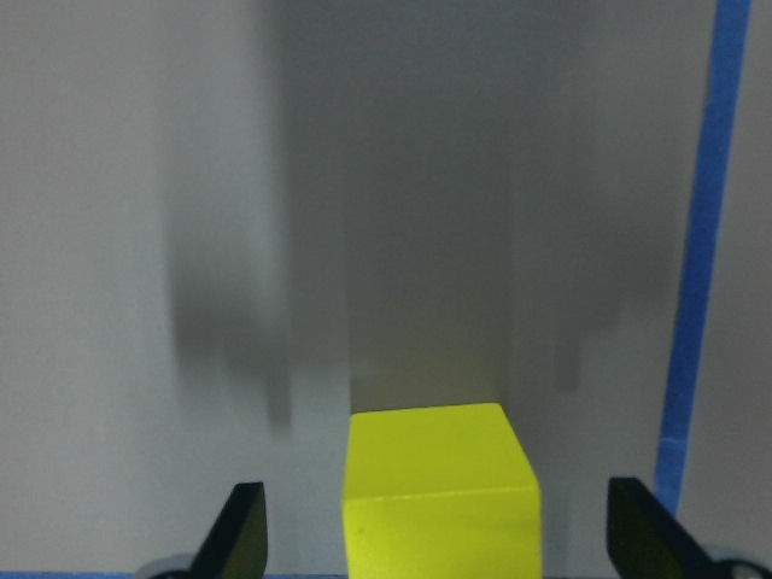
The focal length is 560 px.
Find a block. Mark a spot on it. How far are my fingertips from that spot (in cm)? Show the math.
Where the fingertips would meet: at (432, 492), depth ≈ 16.0 cm
Block: at (440, 487), depth ≈ 14.3 cm
Forward = object depth - fingertip depth = 14.3 - 16.0 = -1.7 cm
Right of the fingertips ≈ 0.1 cm
Down from the fingertips ≈ -0.7 cm
Total distance = √(forward² + right² + down²) = √((-1.7)² + 0.1² + (-0.7)²) = 1.8 cm
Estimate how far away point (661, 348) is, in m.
0.183
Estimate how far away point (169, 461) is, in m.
0.190
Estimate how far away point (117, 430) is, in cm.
18.7
